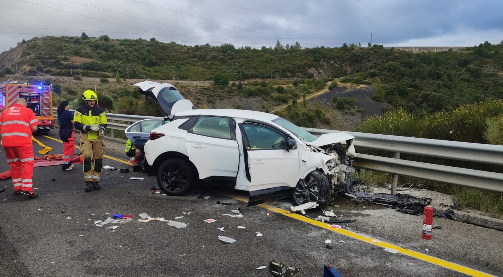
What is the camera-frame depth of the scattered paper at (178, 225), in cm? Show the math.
Opposite edges: (167, 223), (186, 226)
Physical span across the view ≈ 27.3 cm
Span in the image = √((186 - 167)² + (226 - 223)²) = 19 px
Focal length ≈ 380 px
Depth = focal length × physical span / span in the image = 380 × 27.3 / 19 = 546.0 cm
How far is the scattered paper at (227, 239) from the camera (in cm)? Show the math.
Opposite edges: (217, 236), (236, 241)
Physical span across the view ≈ 23.2 cm
Span in the image = √((236 - 217)² + (241 - 236)²) = 20 px
Depth = focal length × physical span / span in the image = 380 × 23.2 / 20 = 440.8 cm
